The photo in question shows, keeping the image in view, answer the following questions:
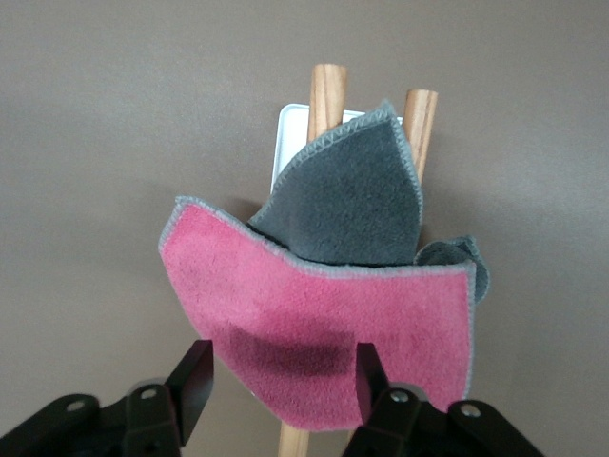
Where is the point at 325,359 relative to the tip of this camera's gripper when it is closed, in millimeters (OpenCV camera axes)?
(19, -5, 3)

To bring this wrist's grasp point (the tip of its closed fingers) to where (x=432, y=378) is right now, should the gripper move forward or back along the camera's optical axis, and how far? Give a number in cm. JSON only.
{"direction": "forward", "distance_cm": 1.9}

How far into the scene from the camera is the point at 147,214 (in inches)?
11.66

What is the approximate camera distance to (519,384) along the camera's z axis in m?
0.315

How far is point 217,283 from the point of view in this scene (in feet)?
0.628

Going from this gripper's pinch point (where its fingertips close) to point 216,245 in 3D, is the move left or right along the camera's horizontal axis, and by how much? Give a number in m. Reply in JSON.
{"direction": "left", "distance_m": 0.038}

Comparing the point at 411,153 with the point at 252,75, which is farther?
the point at 252,75

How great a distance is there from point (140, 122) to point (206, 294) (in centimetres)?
16.7

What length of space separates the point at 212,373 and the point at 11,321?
0.872 ft

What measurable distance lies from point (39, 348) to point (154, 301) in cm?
11.5

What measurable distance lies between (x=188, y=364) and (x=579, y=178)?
1.008ft

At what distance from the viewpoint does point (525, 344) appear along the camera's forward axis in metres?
0.308

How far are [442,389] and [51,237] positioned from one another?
31.2 centimetres

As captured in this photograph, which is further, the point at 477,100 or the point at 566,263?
the point at 566,263

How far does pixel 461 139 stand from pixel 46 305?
0.368 metres

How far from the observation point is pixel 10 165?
0.291m

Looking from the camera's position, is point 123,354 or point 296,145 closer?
point 296,145

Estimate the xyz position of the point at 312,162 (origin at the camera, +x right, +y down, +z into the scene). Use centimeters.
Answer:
(0.2, -3.0, 15.9)

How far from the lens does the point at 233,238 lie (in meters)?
0.192

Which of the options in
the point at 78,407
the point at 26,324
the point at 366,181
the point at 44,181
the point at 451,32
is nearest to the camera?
the point at 78,407

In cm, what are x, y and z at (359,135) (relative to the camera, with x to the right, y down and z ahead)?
(2.2, -4.1, 15.8)

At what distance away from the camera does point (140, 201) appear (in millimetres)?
294

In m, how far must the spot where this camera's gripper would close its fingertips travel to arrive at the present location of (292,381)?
0.008

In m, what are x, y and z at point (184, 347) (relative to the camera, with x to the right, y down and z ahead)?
(-0.106, 0.099, 0.316)

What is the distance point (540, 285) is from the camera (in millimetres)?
299

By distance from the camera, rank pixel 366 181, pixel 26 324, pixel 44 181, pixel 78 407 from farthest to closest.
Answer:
1. pixel 26 324
2. pixel 44 181
3. pixel 366 181
4. pixel 78 407

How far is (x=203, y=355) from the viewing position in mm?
144
